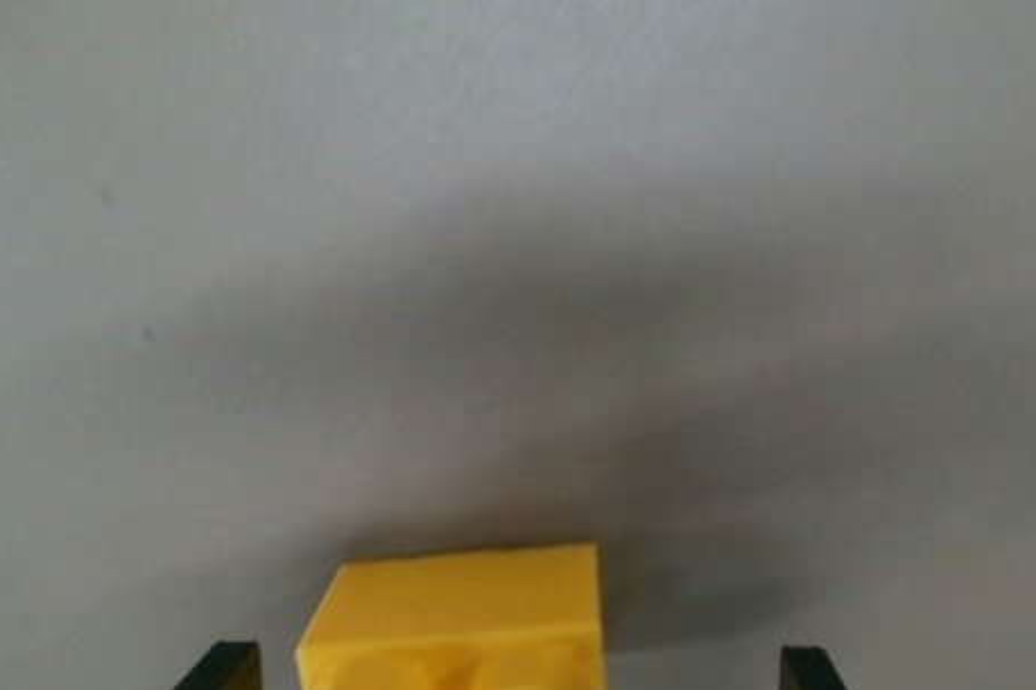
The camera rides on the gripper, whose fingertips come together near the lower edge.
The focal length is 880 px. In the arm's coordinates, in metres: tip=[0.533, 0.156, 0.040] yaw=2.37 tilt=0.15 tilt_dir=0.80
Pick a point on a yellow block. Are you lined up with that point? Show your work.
Yellow block: at (449, 657)
Where the gripper would land: (529, 611)
Error right in the picture: about -0.016 m
Error up in the picture: about -0.006 m
Picture right, in the arm's axes = (cos(yaw), sin(yaw)) = (cos(2.37), sin(2.37)) = (-0.717, 0.697)
Picture up, in the arm's axes = (-sin(yaw), cos(yaw)) = (-0.697, -0.717)
Move = error right * picture right + error up * picture up = -0.016 * (-0.717, 0.697) + (-0.006) * (-0.697, -0.717) = (0.016, -0.007) m
Target = tip + move = (0.533, 0.156) + (0.016, -0.007) = (0.549, 0.149) m
Distance to move = sqrt(0.016^2 + (-0.007)^2) = 0.017 m
Lined up (within 0.02 m)? 0.017 < 0.02, so yes
